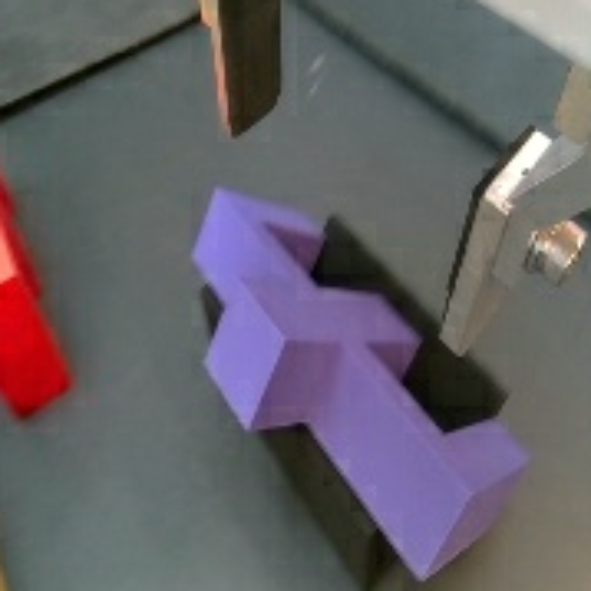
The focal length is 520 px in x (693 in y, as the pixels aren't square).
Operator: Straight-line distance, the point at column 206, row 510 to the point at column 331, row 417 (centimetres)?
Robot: about 8.3 cm
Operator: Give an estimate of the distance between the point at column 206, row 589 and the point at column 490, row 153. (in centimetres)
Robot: about 29.0 cm
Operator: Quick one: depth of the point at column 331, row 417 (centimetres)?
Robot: about 20.2 cm
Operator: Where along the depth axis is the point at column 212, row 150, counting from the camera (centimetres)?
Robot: about 39.2 cm
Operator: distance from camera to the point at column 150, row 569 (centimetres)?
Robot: about 23.4 cm
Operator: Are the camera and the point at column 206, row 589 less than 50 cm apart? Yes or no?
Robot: yes
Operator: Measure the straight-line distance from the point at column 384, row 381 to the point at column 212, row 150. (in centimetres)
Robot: about 24.4 cm
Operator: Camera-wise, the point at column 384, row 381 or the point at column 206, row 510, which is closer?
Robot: the point at column 384, row 381
